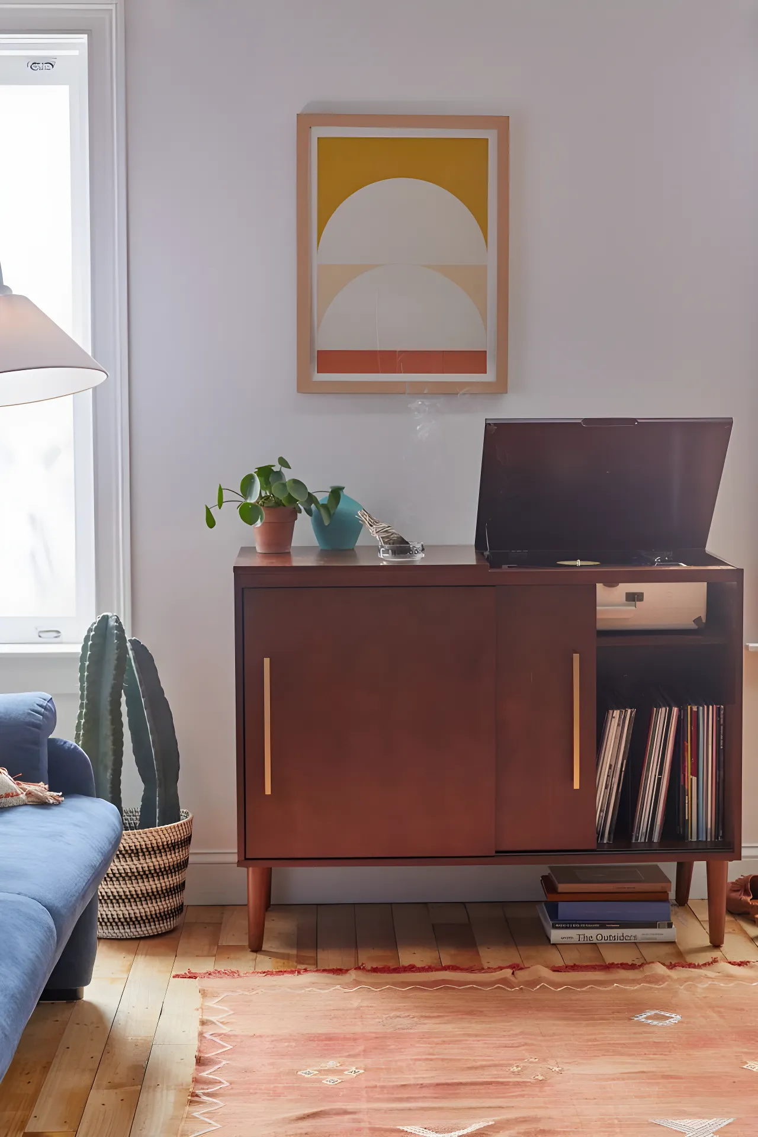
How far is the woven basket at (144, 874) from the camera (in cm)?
252.7
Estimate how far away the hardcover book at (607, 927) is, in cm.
251.8
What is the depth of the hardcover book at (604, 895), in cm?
253.3
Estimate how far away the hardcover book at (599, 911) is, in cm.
252.3
